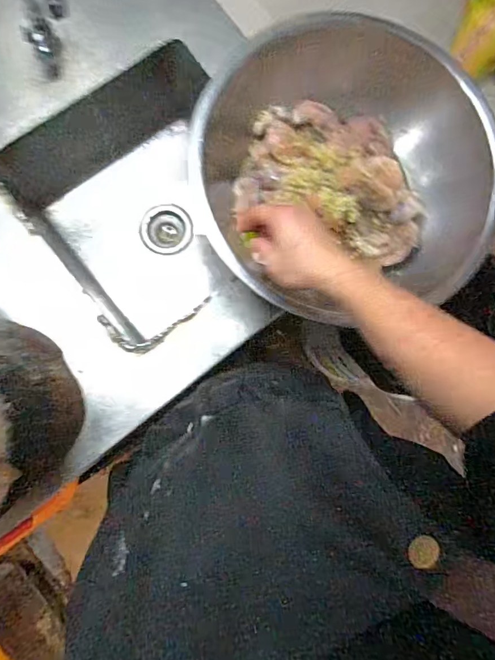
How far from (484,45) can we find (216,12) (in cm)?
148.8

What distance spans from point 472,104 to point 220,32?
498 mm

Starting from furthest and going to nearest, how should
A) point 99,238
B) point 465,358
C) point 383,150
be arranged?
point 99,238 > point 383,150 > point 465,358

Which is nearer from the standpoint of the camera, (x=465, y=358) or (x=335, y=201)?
(x=465, y=358)

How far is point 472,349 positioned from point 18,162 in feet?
2.521

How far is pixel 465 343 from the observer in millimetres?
373

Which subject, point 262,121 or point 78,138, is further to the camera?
point 78,138

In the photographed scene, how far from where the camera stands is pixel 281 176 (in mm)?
651

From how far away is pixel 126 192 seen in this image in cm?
93.6

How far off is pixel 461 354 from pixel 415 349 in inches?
1.49

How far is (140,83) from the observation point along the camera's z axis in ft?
2.543

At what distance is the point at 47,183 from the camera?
78.8cm

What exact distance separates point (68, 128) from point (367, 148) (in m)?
0.544

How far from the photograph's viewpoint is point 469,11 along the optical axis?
1.696 meters

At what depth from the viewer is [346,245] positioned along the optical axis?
2.197 feet

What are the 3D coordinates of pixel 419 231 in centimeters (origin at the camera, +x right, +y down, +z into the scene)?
(29.4, -16.8, 71.1)

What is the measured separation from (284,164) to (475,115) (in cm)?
29.1

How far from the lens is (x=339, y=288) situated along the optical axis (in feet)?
1.337

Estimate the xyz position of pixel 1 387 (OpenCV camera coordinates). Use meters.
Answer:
(-0.281, 0.066, 0.473)

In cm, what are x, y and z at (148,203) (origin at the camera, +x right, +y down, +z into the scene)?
(-22.9, -29.2, 94.7)

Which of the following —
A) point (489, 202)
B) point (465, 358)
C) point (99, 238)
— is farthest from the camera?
point (99, 238)

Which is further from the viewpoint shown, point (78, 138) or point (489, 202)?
point (78, 138)

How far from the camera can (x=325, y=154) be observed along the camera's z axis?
2.258 ft
